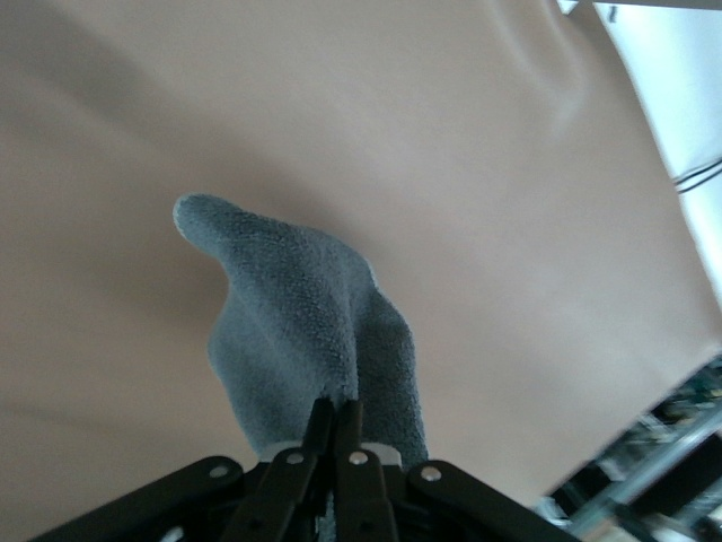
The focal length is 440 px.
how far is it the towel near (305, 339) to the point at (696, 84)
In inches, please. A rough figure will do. 30 inches.
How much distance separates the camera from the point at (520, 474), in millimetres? 1169 millimetres.
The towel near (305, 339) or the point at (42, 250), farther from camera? The point at (42, 250).
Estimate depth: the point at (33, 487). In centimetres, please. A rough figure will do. 60 centimetres.
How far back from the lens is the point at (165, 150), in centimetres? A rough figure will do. 44 centimetres.
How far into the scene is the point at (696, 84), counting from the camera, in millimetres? 647 millimetres.
